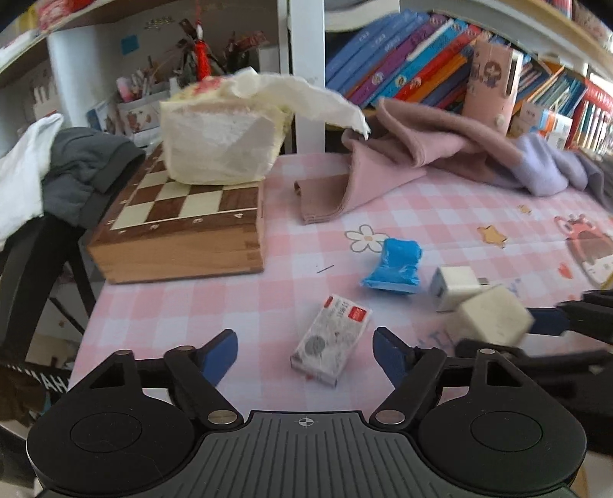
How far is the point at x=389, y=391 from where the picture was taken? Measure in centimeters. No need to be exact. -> 16
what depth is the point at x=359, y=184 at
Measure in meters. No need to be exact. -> 0.26
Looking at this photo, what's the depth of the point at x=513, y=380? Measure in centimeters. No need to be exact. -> 7
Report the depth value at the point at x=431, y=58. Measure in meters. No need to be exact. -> 0.34
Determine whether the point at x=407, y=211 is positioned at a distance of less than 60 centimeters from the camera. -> Yes.
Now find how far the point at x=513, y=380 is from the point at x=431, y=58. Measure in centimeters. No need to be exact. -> 48
